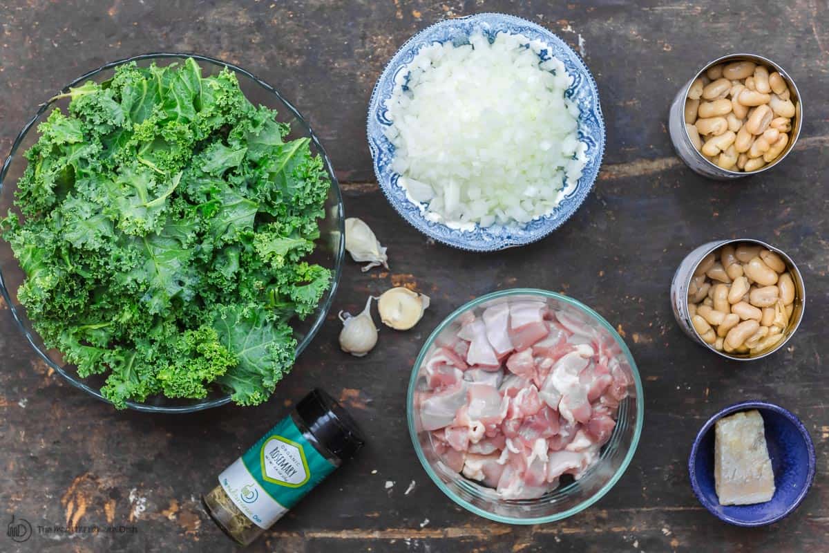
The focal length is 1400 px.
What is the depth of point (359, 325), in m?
0.965
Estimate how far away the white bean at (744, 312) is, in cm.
93.9
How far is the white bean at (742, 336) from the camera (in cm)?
93.7
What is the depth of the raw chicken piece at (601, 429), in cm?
92.3
